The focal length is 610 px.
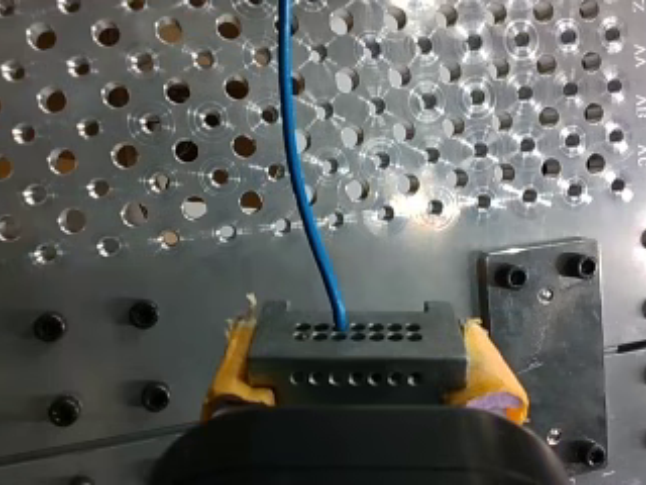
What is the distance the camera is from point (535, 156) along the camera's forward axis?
9.46 inches

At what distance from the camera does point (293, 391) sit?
111 millimetres

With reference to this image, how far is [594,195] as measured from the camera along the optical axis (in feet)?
0.811

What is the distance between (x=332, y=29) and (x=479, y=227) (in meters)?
0.093

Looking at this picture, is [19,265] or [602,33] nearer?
[19,265]

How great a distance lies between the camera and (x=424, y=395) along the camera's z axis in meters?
0.109

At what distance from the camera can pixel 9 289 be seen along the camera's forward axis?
209 mm

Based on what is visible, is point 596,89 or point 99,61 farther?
point 596,89

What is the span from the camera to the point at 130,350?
0.716 ft

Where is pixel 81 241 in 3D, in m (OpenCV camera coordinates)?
(-0.082, 0.000, 0.212)

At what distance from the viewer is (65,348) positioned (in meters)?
0.214

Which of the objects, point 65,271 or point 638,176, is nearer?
point 65,271

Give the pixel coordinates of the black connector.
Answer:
[352,344]

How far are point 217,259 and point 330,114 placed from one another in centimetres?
6.7

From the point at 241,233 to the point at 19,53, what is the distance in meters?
0.091

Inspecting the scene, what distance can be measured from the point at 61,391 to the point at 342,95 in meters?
0.144

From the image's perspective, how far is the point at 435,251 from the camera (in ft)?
0.776

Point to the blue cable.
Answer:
(295, 168)

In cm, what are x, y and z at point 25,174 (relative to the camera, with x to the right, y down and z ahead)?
(-9.8, -2.2, 20.7)

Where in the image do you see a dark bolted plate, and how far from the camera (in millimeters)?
(548, 312), 243 millimeters
